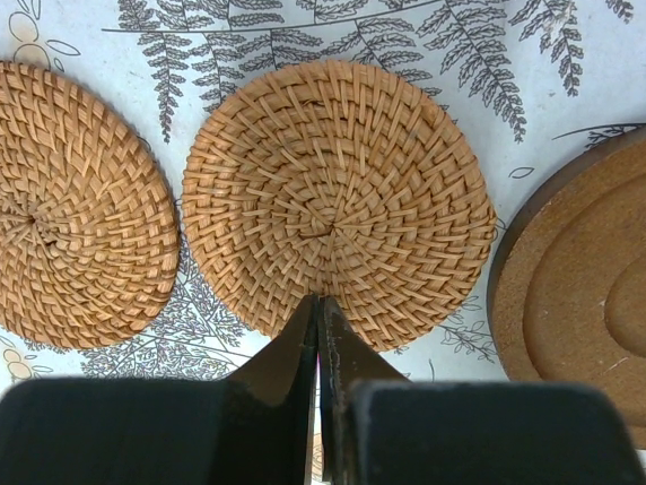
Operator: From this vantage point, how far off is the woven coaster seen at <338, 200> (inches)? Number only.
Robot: 5.4
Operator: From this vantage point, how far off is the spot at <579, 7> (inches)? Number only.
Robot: 4.6
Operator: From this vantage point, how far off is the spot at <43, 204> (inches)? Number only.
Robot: 6.0
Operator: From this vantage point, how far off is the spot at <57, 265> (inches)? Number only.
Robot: 6.3
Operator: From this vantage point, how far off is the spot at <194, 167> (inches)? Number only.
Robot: 5.5
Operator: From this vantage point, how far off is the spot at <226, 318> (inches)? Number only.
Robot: 6.6
